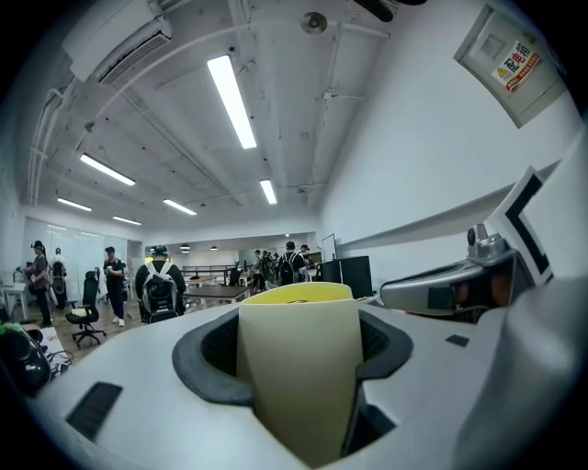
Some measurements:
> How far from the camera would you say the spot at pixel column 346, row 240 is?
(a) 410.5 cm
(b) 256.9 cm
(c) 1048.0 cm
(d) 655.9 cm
(b) 256.9 cm
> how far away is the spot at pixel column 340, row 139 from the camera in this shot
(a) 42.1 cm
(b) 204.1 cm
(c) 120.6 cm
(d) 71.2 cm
(b) 204.1 cm
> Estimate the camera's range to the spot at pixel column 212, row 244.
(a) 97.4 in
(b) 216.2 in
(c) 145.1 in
(b) 216.2 in
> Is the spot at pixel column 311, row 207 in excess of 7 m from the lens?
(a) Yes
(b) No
(b) No
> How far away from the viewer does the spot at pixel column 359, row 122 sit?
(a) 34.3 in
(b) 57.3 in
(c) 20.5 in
(b) 57.3 in
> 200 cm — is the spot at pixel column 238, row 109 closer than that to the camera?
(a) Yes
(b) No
(a) Yes
